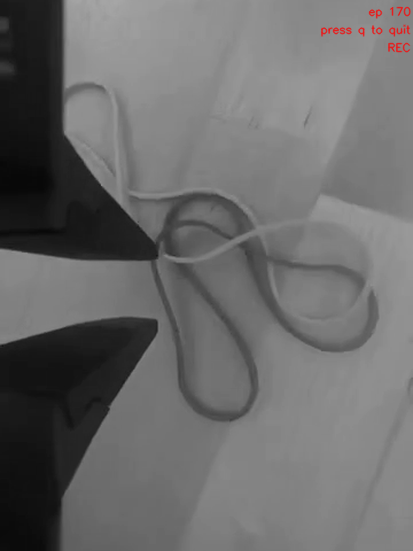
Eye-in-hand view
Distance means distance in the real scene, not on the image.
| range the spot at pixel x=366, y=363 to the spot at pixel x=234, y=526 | 2.7 inches |
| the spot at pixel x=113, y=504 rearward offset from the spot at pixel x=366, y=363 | 1.0 inches |
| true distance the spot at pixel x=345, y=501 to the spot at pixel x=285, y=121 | 4.8 inches |
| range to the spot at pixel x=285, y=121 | 4.8 inches |
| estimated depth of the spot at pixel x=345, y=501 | 4.5 inches |
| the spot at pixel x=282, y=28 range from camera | 4.9 inches |
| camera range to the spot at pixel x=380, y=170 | 4.4 inches |
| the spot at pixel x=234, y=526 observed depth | 4.9 inches |
